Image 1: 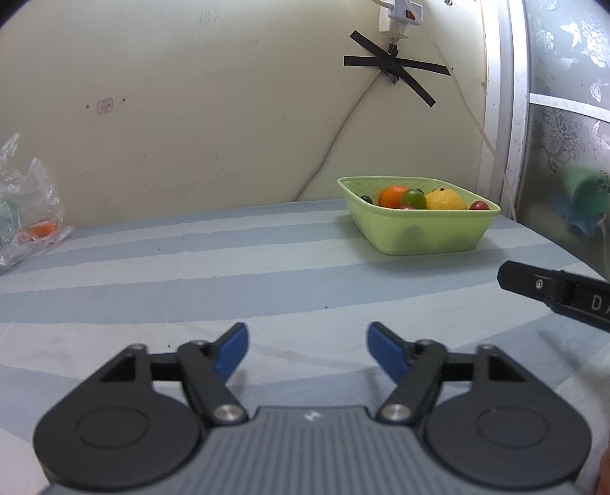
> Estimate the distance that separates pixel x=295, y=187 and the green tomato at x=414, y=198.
0.262 meters
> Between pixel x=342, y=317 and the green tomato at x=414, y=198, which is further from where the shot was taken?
the green tomato at x=414, y=198
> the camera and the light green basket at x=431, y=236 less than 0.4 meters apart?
yes
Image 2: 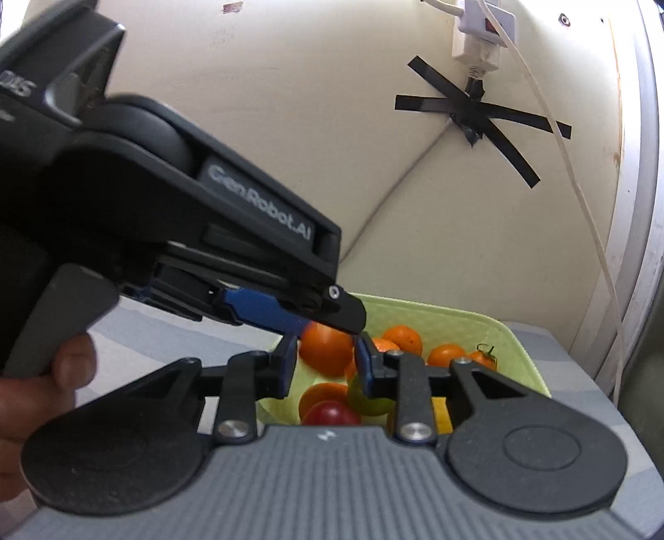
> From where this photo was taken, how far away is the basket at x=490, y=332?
0.241 meters
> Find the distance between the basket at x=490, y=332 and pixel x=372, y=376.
0.194 meters
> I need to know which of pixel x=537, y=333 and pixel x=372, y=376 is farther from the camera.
pixel x=537, y=333
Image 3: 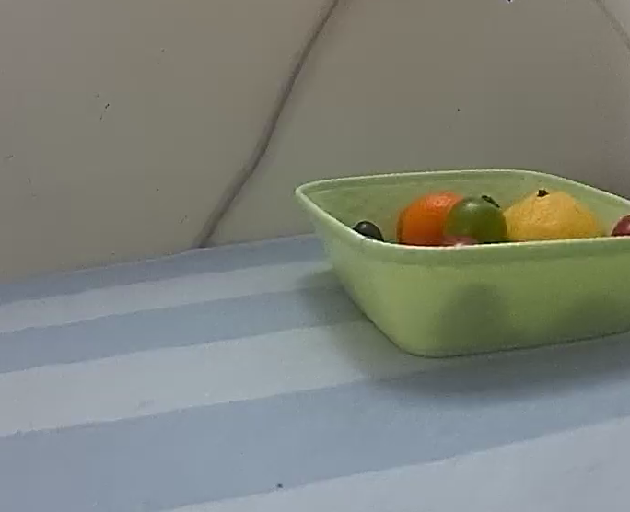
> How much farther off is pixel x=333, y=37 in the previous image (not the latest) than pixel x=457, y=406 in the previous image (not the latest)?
0.229 meters
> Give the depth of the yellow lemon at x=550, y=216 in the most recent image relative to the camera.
0.314 meters
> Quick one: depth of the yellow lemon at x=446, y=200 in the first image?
0.284 meters
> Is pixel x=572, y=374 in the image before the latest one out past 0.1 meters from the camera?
yes
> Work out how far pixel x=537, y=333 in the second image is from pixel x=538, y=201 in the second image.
0.173 meters
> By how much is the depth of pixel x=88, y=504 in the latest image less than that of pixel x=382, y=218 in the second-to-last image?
0.156 meters
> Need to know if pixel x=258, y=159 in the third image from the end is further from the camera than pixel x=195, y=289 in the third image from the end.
yes
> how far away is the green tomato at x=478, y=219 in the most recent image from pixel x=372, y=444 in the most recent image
0.128 meters
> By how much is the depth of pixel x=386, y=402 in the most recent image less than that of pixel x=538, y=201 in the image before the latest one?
0.053 meters
